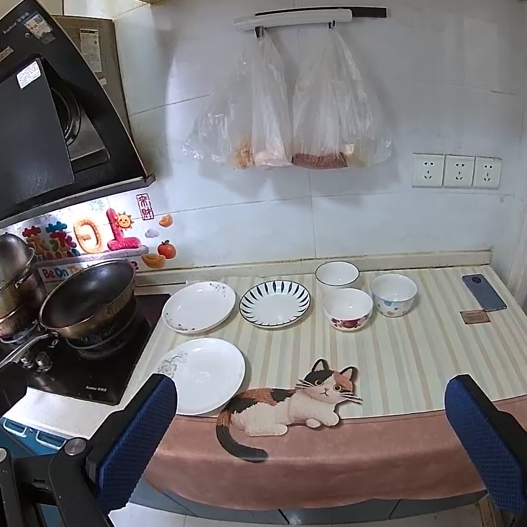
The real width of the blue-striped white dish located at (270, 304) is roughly 18.4 cm.
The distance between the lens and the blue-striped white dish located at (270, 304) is 84.1 cm.
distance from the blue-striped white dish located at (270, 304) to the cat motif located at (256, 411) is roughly 32.1 cm
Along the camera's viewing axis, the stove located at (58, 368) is 66.8 cm out.
